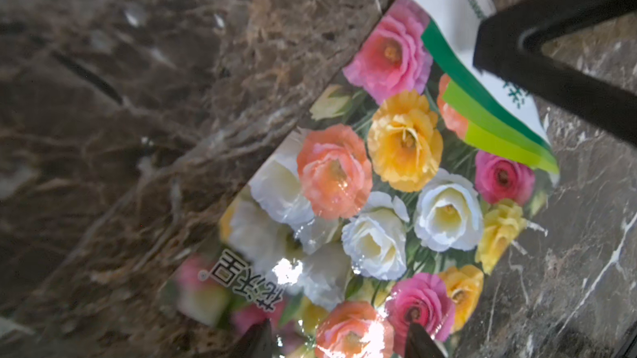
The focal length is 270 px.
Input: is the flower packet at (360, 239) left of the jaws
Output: no
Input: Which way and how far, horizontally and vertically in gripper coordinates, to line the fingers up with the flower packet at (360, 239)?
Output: You'd move 0.4 in right and 0.8 in up.
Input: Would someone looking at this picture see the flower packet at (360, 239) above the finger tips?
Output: Yes.
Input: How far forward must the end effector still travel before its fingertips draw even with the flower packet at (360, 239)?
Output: 1.0 in in the pointing direction.
